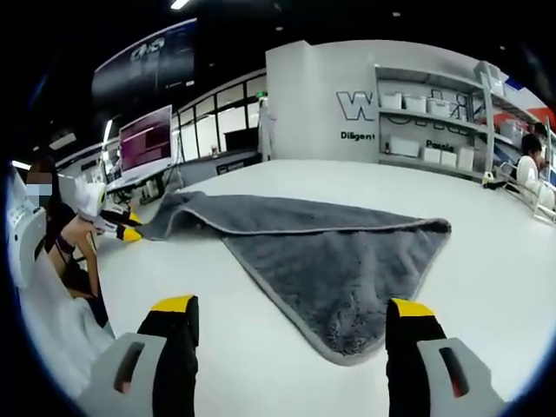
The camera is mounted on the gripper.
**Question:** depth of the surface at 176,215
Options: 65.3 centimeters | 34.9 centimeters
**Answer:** 34.9 centimeters

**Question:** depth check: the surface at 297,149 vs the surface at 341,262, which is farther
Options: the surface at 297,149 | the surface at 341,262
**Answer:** the surface at 297,149

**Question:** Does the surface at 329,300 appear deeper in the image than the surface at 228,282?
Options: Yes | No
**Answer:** No

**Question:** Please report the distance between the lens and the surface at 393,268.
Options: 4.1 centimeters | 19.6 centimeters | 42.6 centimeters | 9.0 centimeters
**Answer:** 19.6 centimeters

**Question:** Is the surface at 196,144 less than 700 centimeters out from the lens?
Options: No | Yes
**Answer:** Yes

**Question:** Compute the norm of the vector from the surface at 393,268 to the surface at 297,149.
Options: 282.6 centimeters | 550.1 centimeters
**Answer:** 282.6 centimeters

